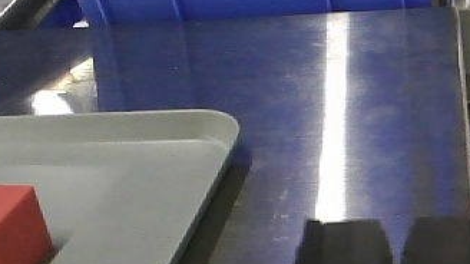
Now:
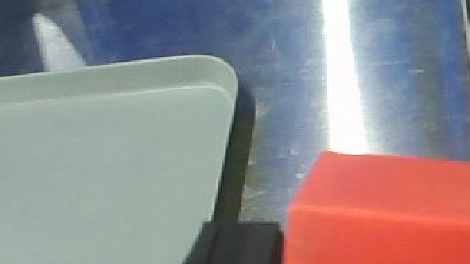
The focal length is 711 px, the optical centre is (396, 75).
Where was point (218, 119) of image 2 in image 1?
[212, 168]
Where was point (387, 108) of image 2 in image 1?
[380, 171]
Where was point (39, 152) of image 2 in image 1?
[29, 182]
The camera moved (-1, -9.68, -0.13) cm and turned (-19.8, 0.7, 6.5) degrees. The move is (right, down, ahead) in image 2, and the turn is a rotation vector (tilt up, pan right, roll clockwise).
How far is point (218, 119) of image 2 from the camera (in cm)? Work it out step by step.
Same point in image 1: (212, 168)
Lens distortion: small
Corrected for the turn = (212, 168) rotated by (19.8, -0.7, -6.5) degrees = (198, -59)
Shift in y = -59 - 119 = -178 px
Pixels from centre = -59 - 75 = -134 px
Depth = (focal length * move down - pixels from centre * move ahead) / shift = (711 * (-9.68) - (-134) * (-0.13)) / (-178) = (-6882.48 - 17.42) / (-178) = -6899.9 / (-178) = 38.8 cm
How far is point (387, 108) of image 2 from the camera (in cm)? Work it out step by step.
Same point in image 1: (380, 171)
Lens distortion: small
Corrected for the turn = (380, 171) rotated by (19.8, -0.7, -6.5) degrees = (368, -75)
Shift in y = -75 - 108 = -183 px
Pixels from centre = -75 - 75 = -150 px
Depth = (focal length * move down - pixels from centre * move ahead) / shift = (711 * (-9.68) - (-150) * (-0.13)) / (-183) = (-6882.48 - 19.5) / (-183) = -6901.98 / (-183) = 37.7 cm
